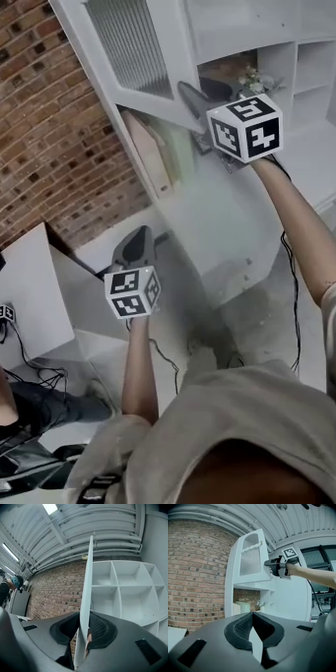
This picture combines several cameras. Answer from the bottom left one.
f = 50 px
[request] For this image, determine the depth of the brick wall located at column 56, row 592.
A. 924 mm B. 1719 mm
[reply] A.
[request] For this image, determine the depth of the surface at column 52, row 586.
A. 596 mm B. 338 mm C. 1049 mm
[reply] C.
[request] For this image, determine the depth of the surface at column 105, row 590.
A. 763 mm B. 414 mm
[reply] B.
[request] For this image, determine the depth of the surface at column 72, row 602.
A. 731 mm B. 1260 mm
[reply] A.
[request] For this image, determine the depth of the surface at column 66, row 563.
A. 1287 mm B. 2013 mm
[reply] A.
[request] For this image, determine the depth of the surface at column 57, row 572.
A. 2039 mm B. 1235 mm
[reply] B.
